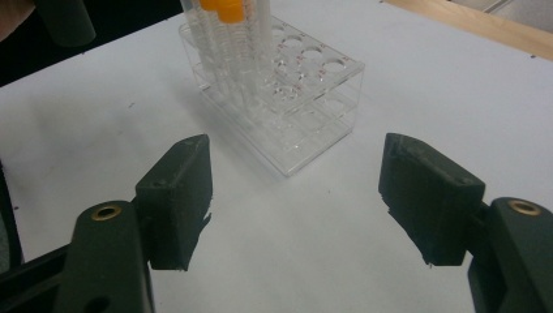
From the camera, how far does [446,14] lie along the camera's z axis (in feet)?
1.330

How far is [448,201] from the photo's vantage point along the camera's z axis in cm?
7.1

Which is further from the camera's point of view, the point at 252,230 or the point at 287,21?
the point at 287,21

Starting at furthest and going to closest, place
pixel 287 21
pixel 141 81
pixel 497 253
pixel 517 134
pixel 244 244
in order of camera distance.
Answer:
pixel 287 21
pixel 141 81
pixel 517 134
pixel 244 244
pixel 497 253

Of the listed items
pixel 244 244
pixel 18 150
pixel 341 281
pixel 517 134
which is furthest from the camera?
pixel 18 150

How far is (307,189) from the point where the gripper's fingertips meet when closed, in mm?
118

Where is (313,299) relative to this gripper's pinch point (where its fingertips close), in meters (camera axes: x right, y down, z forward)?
(0.015, 0.082, 0.067)

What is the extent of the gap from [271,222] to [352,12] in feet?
1.066

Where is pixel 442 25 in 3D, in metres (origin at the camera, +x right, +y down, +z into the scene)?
(0.211, -0.167, 0.354)

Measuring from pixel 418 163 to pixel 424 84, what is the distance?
0.252 meters

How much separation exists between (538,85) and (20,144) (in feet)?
1.703

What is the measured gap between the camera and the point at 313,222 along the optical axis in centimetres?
21.0

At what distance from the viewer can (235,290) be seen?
18.6cm

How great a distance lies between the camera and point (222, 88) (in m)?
0.263

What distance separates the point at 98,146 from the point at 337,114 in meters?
0.232

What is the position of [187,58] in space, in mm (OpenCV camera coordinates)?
(-111, -125, 354)

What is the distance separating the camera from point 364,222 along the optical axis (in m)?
0.207

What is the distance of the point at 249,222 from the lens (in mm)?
214

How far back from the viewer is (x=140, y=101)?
0.310 metres

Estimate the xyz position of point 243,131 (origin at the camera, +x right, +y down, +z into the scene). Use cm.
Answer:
(-3.1, -2.5, 27.1)

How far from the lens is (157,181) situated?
74 millimetres

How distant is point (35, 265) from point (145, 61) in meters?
0.345

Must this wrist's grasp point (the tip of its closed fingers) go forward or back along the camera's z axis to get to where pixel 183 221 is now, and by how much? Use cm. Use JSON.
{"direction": "back", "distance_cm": 3.4}

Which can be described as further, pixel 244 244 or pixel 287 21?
pixel 287 21

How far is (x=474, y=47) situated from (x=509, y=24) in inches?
4.58

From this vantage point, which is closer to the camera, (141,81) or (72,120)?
(72,120)

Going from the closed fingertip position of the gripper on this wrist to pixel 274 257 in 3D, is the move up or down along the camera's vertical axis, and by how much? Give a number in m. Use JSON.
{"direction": "down", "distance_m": 0.062}
